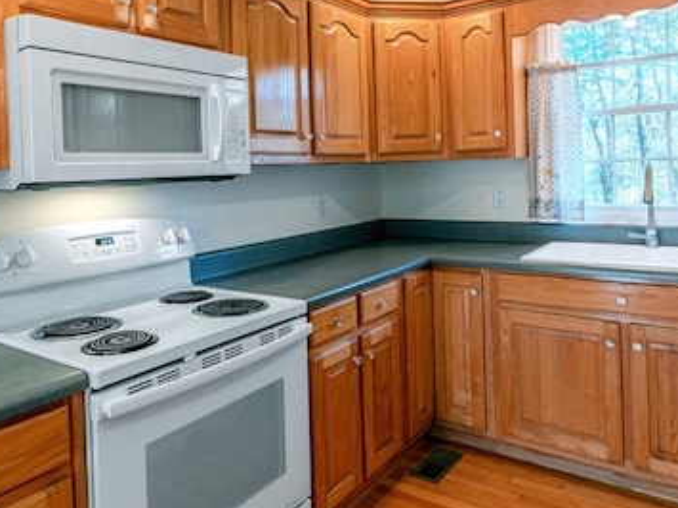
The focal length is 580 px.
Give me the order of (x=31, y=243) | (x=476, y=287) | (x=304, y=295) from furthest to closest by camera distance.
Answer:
(x=476, y=287), (x=304, y=295), (x=31, y=243)

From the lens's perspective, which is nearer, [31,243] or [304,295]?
[31,243]

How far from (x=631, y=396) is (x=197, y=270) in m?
1.75

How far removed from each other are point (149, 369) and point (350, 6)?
1.90 meters

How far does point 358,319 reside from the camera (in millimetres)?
2243

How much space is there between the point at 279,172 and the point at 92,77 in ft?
4.14

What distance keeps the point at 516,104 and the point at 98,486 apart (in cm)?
230

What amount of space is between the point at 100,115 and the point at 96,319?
603 mm

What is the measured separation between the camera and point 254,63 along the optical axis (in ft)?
6.90

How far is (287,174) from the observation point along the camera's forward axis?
2767 millimetres

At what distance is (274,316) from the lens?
180cm

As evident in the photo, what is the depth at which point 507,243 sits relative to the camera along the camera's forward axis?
2.99 metres

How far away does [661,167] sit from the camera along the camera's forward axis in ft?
8.72

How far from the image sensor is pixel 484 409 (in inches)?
104

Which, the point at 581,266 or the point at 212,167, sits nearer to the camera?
the point at 212,167

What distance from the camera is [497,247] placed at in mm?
2875

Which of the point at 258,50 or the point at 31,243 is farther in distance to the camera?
the point at 258,50

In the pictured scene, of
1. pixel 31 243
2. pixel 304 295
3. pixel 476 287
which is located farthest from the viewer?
pixel 476 287

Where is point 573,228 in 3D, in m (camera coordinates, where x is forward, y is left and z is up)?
(2.82, -1.14, 0.13)

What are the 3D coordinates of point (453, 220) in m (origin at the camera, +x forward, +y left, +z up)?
(3.22, -0.64, 0.19)

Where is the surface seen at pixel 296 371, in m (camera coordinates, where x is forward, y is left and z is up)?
(1.89, 0.13, -0.37)

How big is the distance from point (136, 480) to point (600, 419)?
70.6 inches

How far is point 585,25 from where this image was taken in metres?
2.73
